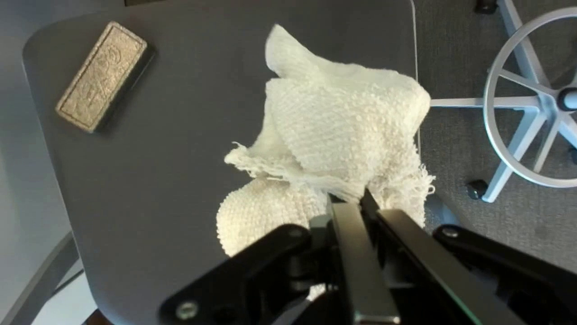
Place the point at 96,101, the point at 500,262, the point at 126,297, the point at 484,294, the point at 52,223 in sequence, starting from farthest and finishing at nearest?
the point at 52,223 > the point at 126,297 > the point at 96,101 > the point at 500,262 > the point at 484,294

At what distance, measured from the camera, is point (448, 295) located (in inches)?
3.28

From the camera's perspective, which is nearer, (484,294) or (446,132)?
(484,294)

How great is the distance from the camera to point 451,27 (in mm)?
1088

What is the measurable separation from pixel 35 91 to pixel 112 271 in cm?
24.9

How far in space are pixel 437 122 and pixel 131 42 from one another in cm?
102.2

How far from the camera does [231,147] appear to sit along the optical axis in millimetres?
421

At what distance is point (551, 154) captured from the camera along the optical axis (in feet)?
3.700

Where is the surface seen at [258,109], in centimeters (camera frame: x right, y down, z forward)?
(-3.9, -6.9, 41.2)

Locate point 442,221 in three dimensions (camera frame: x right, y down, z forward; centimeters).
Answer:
(20.0, 7.6, 43.7)

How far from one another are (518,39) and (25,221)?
120.6cm

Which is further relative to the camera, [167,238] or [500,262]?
[167,238]

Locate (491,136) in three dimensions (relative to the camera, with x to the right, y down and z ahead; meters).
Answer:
(0.552, -0.076, 0.909)

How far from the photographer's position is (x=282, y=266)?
0.107m

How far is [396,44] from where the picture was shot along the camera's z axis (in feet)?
1.310

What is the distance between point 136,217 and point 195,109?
0.163 metres

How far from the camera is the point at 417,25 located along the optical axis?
1083mm

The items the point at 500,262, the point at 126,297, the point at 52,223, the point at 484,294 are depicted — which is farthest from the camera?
the point at 52,223

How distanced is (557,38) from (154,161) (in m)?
1.253

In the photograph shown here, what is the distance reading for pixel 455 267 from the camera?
0.093m

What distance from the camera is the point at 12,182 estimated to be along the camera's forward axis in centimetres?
56.5

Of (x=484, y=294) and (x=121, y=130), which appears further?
(x=121, y=130)

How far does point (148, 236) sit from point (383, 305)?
0.425 m
